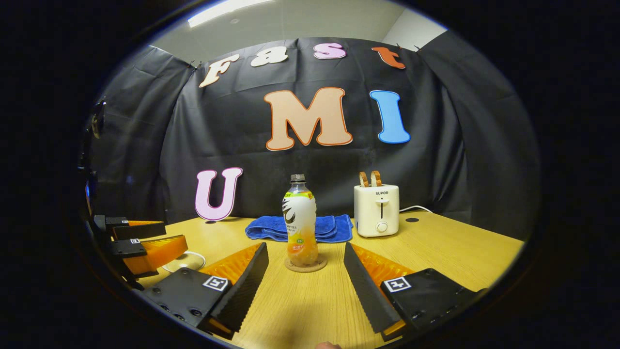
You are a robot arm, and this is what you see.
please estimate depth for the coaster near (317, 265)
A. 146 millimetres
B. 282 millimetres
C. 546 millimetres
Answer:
B
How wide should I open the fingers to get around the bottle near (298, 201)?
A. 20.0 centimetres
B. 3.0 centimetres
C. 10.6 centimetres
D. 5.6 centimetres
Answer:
D
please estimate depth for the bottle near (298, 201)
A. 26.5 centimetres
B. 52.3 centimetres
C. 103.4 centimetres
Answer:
A
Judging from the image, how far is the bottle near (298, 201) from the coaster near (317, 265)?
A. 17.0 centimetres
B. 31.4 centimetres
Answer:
A
